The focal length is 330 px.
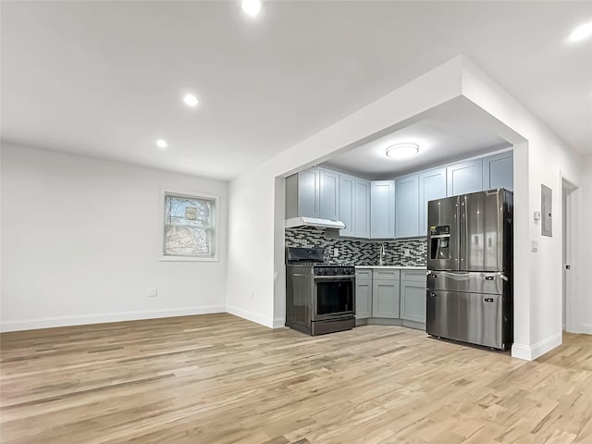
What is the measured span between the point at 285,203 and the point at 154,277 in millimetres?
2562

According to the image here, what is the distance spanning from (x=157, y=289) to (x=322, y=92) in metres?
4.24

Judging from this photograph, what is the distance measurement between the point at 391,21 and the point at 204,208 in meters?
4.86

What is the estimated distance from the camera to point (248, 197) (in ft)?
18.6

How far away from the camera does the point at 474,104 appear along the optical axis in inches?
103

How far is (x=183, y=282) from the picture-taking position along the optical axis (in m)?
5.79

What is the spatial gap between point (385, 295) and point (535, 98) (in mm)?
3107

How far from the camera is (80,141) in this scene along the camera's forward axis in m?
4.43

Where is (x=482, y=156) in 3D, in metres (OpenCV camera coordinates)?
(2.49, -0.87, 4.42)

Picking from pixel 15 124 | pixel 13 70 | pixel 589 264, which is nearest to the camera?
pixel 13 70

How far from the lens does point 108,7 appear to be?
207cm

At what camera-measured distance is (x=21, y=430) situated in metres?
1.86

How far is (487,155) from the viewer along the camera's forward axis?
173 inches

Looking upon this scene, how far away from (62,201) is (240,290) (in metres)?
3.01

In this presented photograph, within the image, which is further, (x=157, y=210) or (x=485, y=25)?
(x=157, y=210)

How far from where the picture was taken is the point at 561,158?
163 inches

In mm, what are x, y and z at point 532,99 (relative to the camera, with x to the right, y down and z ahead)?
(2256, -1170, 3166)

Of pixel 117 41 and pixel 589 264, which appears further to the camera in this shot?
pixel 589 264

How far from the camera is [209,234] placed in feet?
20.6

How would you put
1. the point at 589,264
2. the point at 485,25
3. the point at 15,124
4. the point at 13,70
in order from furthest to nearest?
the point at 589,264 > the point at 15,124 > the point at 13,70 > the point at 485,25

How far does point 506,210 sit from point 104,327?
17.6ft

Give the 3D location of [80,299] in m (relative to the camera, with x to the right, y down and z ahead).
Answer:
(-3.17, 1.14, 4.89)

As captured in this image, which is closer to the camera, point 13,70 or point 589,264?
point 13,70
